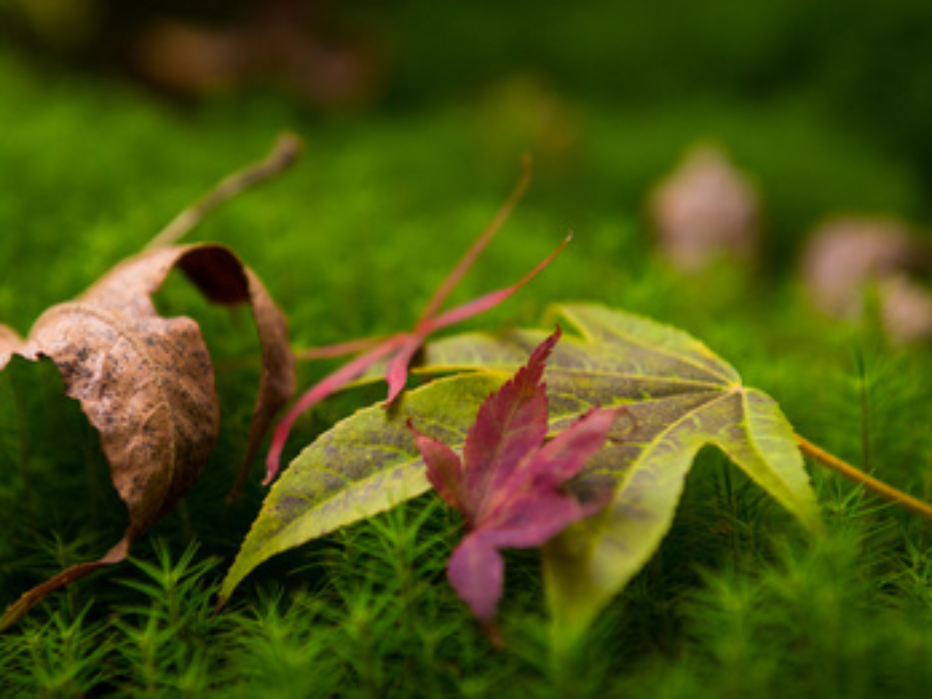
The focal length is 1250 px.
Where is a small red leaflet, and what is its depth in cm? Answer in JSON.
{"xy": [411, 338], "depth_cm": 20.5}
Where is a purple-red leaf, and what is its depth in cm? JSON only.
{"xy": [510, 480], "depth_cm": 15.8}
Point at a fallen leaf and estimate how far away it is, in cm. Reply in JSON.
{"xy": [574, 384], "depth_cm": 18.1}
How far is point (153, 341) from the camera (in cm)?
18.0
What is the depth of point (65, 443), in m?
0.208
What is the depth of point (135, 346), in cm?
17.9
